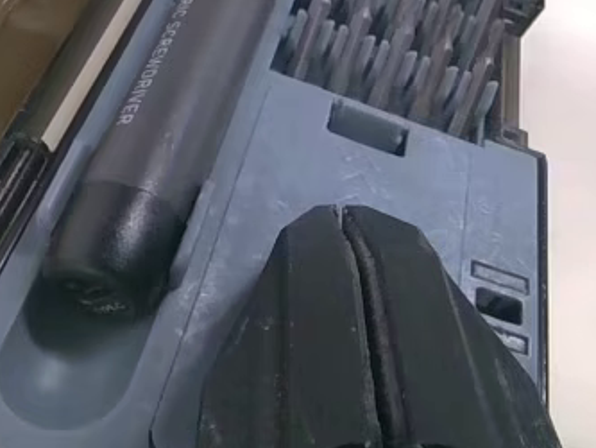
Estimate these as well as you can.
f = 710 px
depth at point (358,126) (centimeters) ... 11.9
range to point (72,334) (centimeters) ... 9.0
distance from camera to the screwdriver handle @ (185,83) (centimeters) ... 10.8
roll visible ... no
